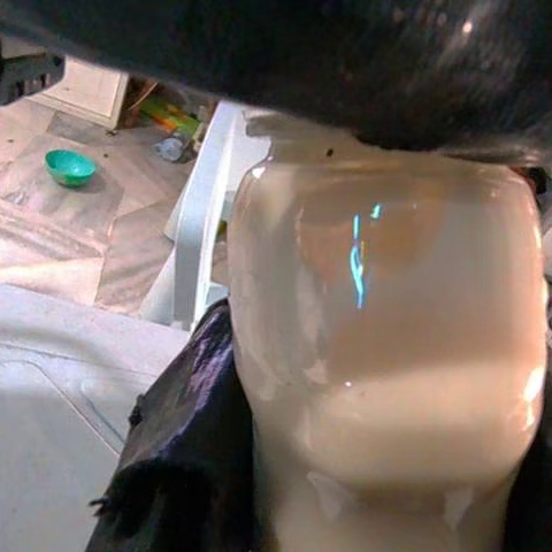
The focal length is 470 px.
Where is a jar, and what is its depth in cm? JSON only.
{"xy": [388, 288], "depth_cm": 5.5}
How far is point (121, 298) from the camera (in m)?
1.096
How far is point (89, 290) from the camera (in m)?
1.074
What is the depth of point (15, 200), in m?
1.167
